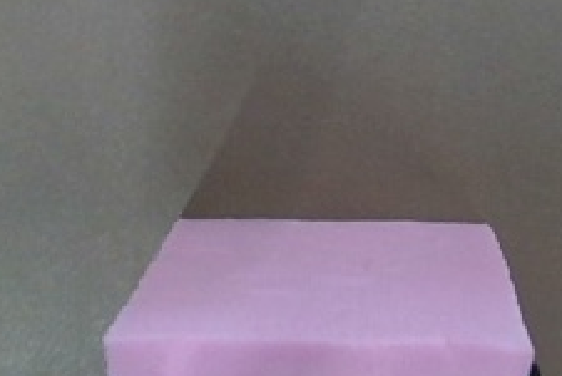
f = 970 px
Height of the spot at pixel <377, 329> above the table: 0.05 m
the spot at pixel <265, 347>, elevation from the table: 0.06 m
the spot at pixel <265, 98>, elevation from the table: 0.00 m
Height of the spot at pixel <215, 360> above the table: 0.06 m
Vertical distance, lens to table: 0.19 m
